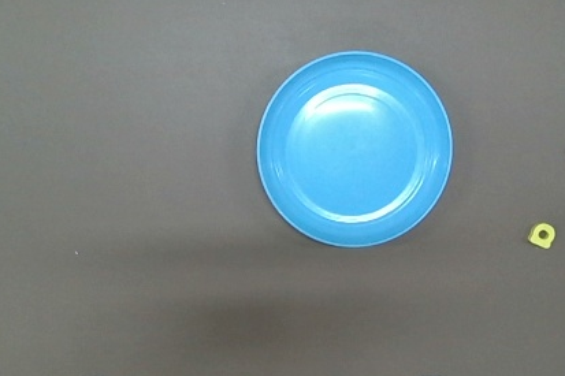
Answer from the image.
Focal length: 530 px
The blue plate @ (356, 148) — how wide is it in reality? 200 millimetres
